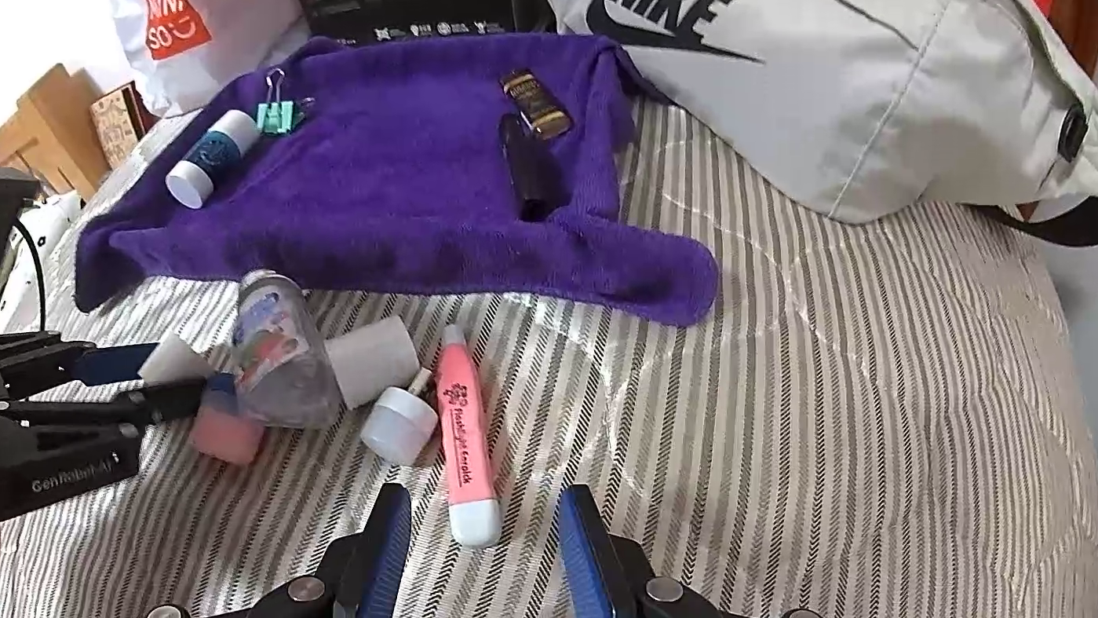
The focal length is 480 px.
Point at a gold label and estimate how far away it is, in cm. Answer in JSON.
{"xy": [537, 104], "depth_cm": 26.1}
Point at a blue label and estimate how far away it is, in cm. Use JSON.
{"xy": [213, 155], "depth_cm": 27.7}
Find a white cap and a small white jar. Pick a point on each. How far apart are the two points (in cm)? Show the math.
White cap: at (476, 523), depth ≈ 15.3 cm
Small white jar: at (399, 422), depth ≈ 16.7 cm
Gap in the image plane ≈ 4.2 cm
Depth gap = 16.7 - 15.3 = 1.4 cm
Total distance = √(gap in the image plane² + depth gap²) = √(4.2² + 1.4²) = 4.4 cm
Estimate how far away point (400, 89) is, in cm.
31.8
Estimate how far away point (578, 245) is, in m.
0.174
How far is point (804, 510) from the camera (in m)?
0.144
